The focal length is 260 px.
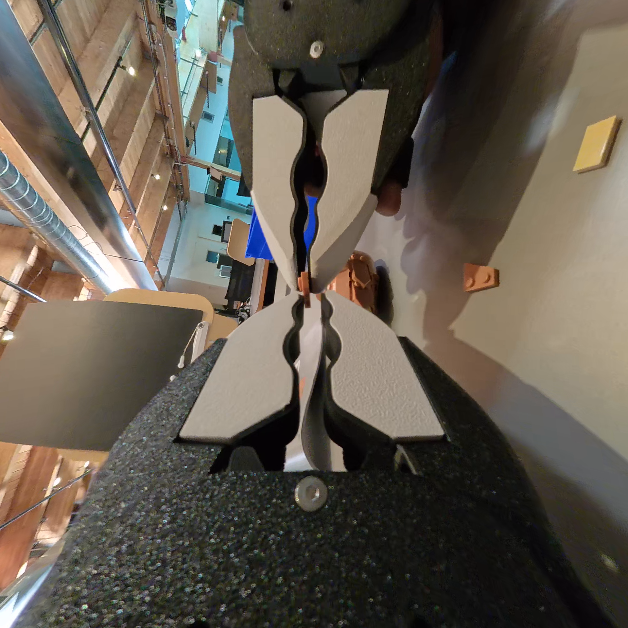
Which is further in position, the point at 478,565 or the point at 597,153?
the point at 597,153

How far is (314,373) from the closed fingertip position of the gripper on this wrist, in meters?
0.16

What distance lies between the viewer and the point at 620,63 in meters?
0.09

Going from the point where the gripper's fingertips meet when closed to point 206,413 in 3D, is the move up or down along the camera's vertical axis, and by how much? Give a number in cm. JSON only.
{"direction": "down", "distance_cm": 3.5}

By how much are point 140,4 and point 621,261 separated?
23.537 ft

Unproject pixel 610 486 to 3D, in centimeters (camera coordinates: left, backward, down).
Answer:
(-8.7, -7.8, 5.1)

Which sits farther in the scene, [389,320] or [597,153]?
[389,320]

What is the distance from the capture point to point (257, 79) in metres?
0.12

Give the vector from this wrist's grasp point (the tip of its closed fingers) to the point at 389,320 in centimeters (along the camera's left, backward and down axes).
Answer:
(-5.7, -5.4, 1.4)

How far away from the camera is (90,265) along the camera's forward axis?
339.5 cm

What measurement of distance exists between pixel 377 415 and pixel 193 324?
57.3 centimetres

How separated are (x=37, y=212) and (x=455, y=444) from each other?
3534 mm

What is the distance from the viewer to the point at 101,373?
52.6 cm

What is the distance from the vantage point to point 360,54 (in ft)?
0.35

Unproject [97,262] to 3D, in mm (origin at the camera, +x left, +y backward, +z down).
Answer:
(3077, -3752, -734)

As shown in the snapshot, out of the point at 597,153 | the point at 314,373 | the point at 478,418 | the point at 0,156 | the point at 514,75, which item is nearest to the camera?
the point at 478,418

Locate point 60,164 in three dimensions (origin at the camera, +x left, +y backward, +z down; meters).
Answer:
(2.437, -2.528, -1.433)

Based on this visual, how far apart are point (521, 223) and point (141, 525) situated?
16.0 centimetres

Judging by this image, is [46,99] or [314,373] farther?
[46,99]

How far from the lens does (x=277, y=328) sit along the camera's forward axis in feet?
0.33

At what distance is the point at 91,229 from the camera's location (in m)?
3.56

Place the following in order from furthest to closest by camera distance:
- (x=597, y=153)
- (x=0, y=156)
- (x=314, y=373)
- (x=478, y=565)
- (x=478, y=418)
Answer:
1. (x=0, y=156)
2. (x=314, y=373)
3. (x=597, y=153)
4. (x=478, y=418)
5. (x=478, y=565)

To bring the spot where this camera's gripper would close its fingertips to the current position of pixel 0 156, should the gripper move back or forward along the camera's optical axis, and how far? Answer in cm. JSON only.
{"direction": "forward", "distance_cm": 174.3}

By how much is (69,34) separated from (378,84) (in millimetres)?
5486

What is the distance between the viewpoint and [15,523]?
3727 millimetres

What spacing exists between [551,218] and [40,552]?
7.18m

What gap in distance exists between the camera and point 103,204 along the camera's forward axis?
10.260ft
